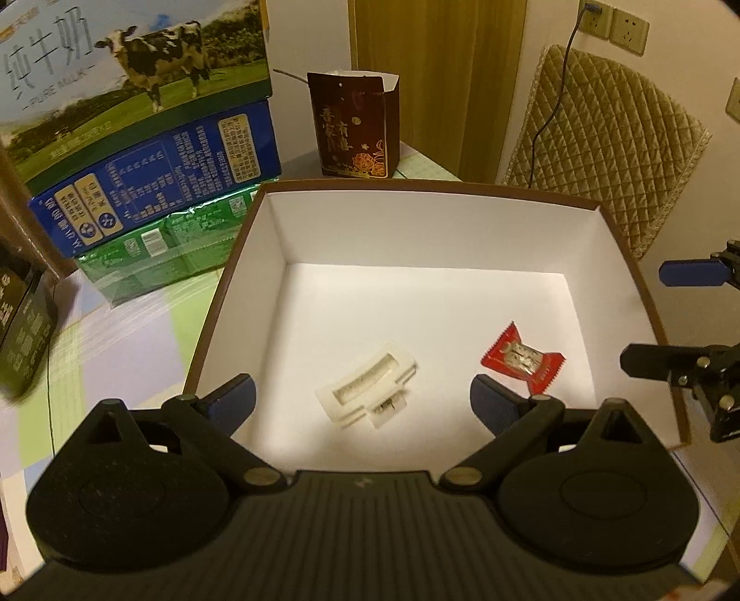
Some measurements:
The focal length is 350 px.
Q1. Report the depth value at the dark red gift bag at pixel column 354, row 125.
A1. 41.1 centimeters, roughly.

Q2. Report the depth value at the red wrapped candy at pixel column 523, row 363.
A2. 29.4 centimeters, roughly.

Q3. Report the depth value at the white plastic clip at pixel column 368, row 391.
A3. 29.2 centimeters, roughly.

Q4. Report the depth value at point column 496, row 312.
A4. 35.4 centimeters, roughly.

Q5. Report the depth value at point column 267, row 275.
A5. 33.5 centimeters, roughly.

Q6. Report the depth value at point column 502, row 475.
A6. 6.2 centimeters, roughly.

